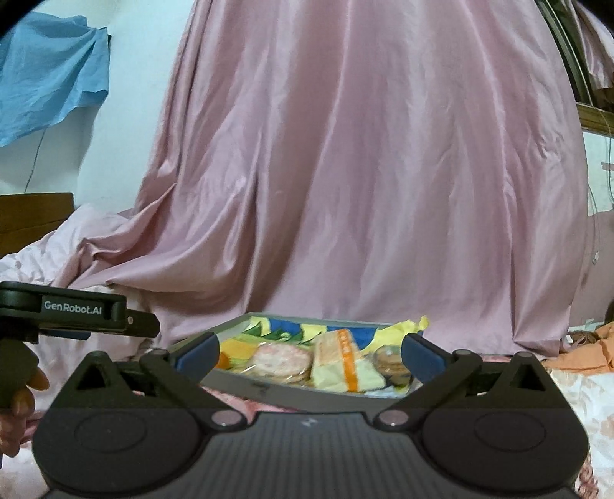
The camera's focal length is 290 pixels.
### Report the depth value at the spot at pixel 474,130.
456 mm

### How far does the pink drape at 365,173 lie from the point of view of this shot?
555 mm

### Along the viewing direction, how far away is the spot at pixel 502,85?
433 mm

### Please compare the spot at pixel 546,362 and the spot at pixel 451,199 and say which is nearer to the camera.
The spot at pixel 546,362

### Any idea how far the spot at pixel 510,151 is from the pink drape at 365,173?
351 mm

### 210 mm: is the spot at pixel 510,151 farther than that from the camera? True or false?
True

